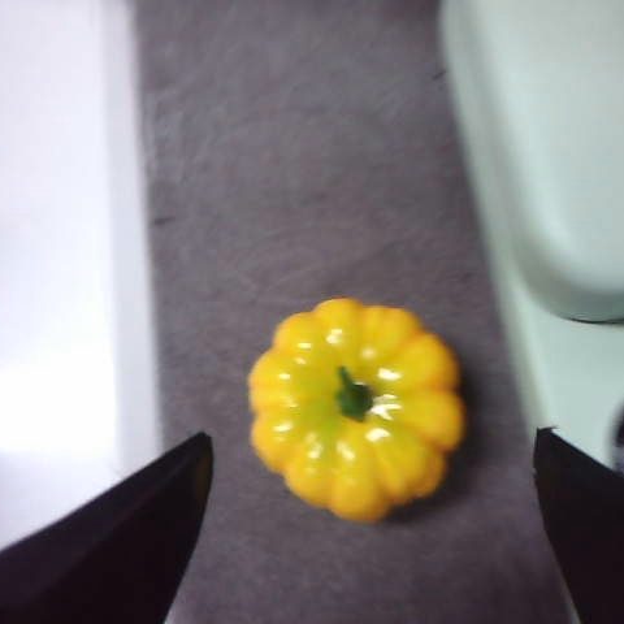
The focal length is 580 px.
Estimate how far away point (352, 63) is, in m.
0.301
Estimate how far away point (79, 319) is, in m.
0.261
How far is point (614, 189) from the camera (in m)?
0.187
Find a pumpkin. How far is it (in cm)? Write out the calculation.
Position in the image: (356, 407)
Opposite edges: (256, 361), (453, 449)
Size in the image = sqrt((453 - 256)^2 + (449 - 361)^2) = 216 px
Physical size ≈ 7.8 cm
Distance from the camera = focal length * physical size / size in the image = 580 * 7.8 / 216 = 20.9 cm
